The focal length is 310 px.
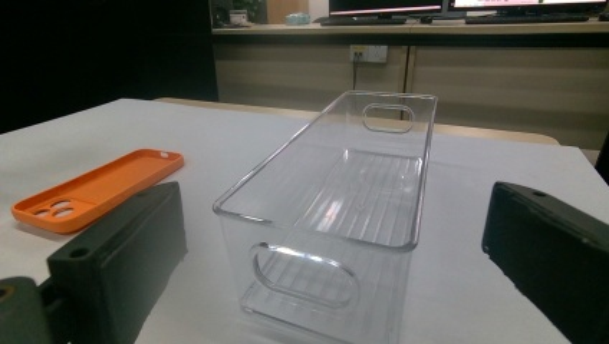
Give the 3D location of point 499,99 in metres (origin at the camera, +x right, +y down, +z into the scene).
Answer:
(0.857, -0.316, 1.362)

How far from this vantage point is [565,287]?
6.5 cm

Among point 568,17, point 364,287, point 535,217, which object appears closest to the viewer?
point 535,217

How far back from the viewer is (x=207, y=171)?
356 millimetres

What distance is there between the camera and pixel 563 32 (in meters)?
0.884

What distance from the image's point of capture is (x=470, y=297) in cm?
18.9

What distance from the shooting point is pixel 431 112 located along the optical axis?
28.7cm

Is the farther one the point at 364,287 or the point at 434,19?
the point at 434,19

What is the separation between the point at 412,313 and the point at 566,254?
0.136 meters

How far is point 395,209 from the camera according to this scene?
272 mm

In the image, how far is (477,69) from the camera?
4.389 ft

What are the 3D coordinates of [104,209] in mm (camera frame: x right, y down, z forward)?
(-179, 35, 278)

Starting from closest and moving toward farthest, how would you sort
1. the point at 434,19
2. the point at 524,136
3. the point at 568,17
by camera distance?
1. the point at 524,136
2. the point at 568,17
3. the point at 434,19

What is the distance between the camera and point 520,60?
1268 millimetres

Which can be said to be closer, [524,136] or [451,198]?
[451,198]

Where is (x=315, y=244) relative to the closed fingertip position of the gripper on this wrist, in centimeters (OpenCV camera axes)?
(-0.4, 2.6, 2.6)

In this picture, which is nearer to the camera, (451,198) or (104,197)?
(451,198)

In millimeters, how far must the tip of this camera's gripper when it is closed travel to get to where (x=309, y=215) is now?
162

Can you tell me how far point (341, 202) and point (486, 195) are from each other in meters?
0.134

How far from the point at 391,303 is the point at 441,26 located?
3.763ft

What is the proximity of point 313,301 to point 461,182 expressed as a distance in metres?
0.219

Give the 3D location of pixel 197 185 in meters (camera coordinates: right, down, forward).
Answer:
(-0.111, 0.015, 0.326)

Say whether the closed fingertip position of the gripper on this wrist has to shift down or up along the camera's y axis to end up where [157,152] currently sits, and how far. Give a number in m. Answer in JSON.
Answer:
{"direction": "up", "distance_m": 0.030}

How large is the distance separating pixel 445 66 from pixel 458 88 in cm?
11.4

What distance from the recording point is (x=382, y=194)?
0.295 metres

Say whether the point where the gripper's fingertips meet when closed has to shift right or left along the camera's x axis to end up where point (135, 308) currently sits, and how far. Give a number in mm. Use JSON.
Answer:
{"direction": "left", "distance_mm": 44}

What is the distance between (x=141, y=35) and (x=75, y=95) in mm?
418
